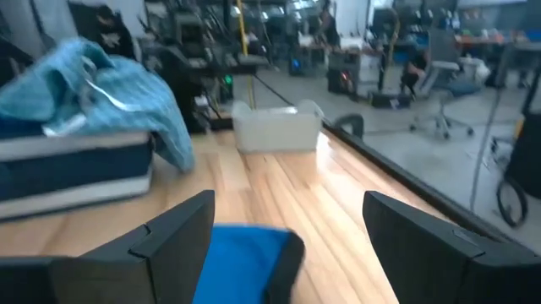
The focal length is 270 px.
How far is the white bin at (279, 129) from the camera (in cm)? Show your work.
True size ≈ 18.4 cm
Edges: (233, 127), (320, 126)
Size in pixels = √((320 - 233)² + (127 - 126)²) = 87 px
Depth = focal length · true size / size in pixels = 270 · 18.4 / 87 = 57.1 cm
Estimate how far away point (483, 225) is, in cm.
34.5
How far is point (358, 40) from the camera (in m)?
4.739
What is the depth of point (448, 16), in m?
4.083
